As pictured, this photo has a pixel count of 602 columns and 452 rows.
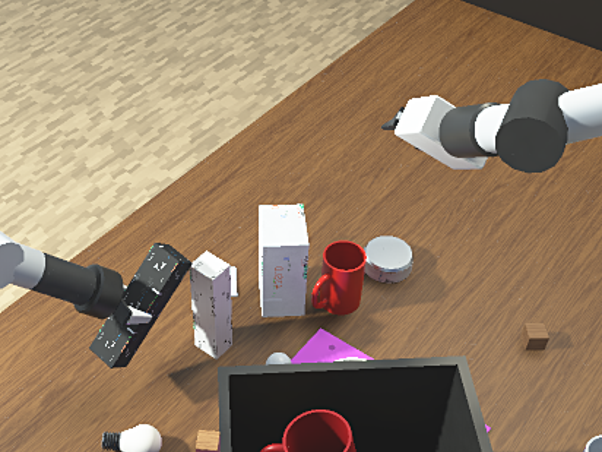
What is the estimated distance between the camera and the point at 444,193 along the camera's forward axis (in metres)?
1.567

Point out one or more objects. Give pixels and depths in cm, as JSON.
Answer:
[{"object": "box", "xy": [282, 259], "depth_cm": 124.4}, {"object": "bulb", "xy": [135, 442], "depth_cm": 111.0}, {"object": "mug", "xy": [338, 283], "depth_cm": 129.3}]

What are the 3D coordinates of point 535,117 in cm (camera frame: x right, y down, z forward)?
(21.9, -10.1, 79.5)

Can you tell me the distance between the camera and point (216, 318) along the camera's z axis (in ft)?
3.955

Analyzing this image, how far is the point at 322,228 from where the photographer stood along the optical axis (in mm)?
1486

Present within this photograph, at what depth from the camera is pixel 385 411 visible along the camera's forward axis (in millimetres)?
1064

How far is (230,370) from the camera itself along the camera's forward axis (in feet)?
3.229

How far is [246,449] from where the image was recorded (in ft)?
3.607

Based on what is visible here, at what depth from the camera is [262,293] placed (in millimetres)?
1292

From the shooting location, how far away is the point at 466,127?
901 mm
